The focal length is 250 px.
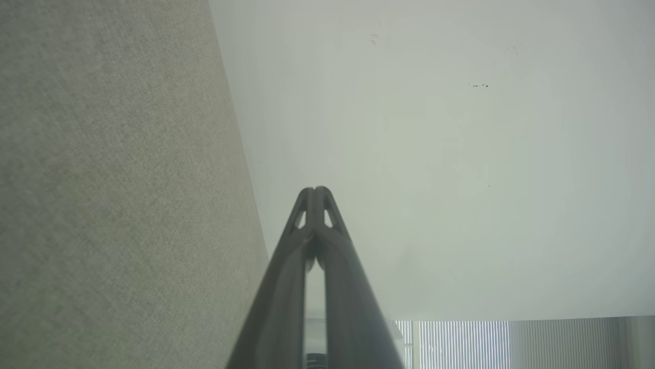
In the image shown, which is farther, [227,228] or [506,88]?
[506,88]

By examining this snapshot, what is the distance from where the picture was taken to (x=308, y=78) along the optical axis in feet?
1.833

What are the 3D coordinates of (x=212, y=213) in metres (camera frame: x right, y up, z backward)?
(-0.125, -0.040, -0.269)

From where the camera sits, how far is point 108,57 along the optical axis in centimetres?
14.4

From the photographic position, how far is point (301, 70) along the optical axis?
0.548 m

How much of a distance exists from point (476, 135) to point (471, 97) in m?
0.109

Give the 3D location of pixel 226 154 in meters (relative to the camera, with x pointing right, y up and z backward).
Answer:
(-0.124, 0.028, -0.305)

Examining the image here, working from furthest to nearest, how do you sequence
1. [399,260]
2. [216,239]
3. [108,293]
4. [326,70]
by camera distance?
[399,260] > [326,70] > [216,239] > [108,293]

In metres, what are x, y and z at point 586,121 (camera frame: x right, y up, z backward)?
(0.633, 0.135, -0.585)

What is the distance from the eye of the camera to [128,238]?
16.2 cm

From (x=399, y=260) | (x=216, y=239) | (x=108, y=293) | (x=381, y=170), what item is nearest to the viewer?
(x=108, y=293)

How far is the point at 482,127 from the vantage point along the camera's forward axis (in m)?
0.624

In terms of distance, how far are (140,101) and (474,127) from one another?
67.8 centimetres

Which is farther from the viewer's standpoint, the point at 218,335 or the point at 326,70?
the point at 326,70

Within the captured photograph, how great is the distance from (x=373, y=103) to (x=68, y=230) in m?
0.563

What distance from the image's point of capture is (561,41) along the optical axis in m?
0.504

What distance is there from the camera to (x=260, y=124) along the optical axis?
624mm

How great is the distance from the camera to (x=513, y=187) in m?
0.712

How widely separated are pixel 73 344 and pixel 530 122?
0.842 m

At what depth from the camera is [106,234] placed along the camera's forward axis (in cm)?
14.6

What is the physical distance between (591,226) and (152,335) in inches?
43.54

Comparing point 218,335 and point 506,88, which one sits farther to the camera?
point 506,88

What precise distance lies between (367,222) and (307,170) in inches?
11.00
